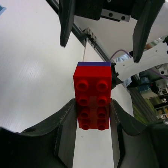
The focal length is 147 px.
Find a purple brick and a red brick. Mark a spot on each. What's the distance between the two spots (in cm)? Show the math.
Purple brick: pixel (93, 63), depth ≈ 14.0 cm
Red brick: pixel (92, 95), depth ≈ 13.0 cm
Difference across the image ≈ 3.0 cm
Depth difference = 14.0 - 13.0 = 1.0 cm
Straight-line distance = √(difference across the image² + depth difference²) = √(3.0² + 1.0²) = 3.2 cm
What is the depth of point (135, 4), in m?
0.21
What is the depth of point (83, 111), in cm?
13.5
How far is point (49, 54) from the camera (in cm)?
50.9
